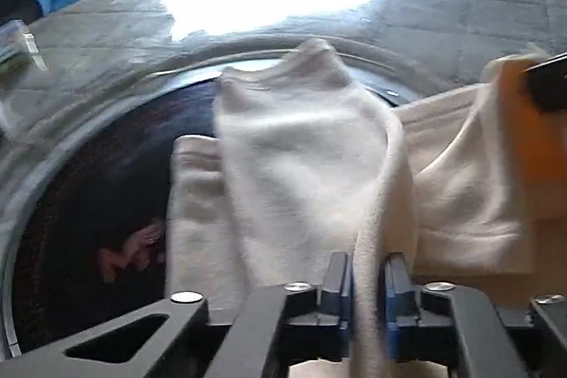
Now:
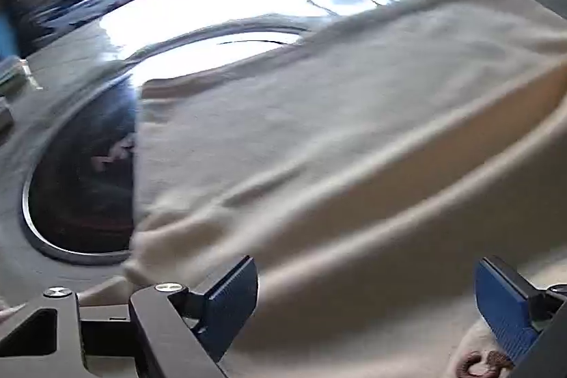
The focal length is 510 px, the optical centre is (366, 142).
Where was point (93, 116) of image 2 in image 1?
[102, 162]
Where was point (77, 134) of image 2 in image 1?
[79, 189]
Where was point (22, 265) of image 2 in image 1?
out of view
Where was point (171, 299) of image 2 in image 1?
on the gripper
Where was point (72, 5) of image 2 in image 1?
out of view
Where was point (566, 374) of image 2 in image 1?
on the gripper
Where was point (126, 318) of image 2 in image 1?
on the gripper
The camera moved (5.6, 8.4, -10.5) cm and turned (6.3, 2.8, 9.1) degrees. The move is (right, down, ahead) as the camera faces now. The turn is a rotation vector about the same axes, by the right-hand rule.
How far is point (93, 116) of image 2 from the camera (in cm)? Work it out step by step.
In image 1: (102, 162)
Lens distortion: too large to triangulate
Estimated depth ≈ 35.6 cm
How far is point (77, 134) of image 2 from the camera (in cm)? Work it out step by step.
In image 1: (79, 189)
Lens distortion: too large to triangulate
Estimated depth ≈ 33.9 cm
